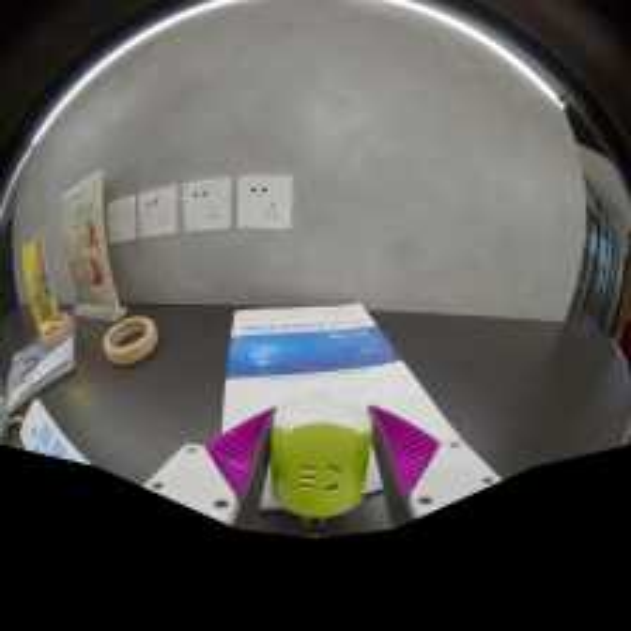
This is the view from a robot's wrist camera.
How far is the spot at (488, 325) away from the spot at (207, 328)? I need it in centimetres.
55.8 centimeters
As seen in the photo, which lies farther from the camera: the spot at (305, 384) or the spot at (198, 207)?
the spot at (198, 207)
How far off is the spot at (432, 257) from whoever took this picture? I need it in centimetres.
40.8 centimeters
what is distance of the spot at (316, 133) to the camera
I need it in centimetres.
30.6 centimeters
Let me check the distance from the spot at (316, 133) to the spot at (198, 207). I need it in centimetres.
22.7 centimeters
